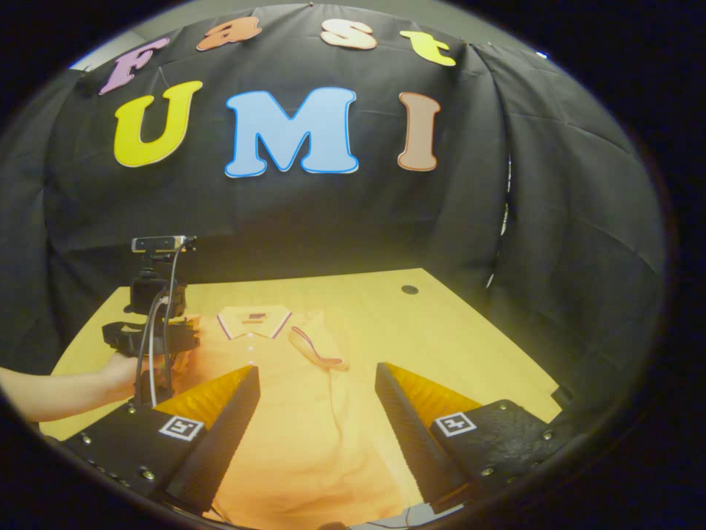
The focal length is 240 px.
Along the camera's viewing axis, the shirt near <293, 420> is 27.6 centimeters out.
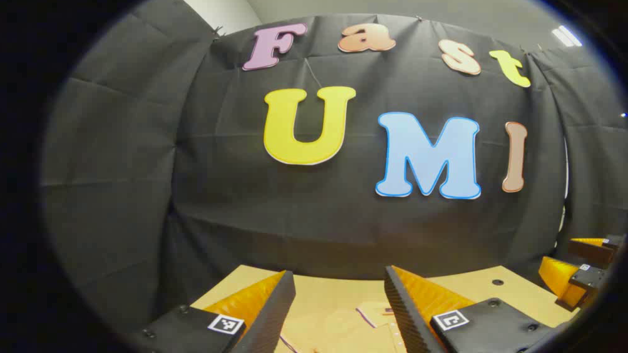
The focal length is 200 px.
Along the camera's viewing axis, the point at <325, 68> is 75.6 centimeters out.
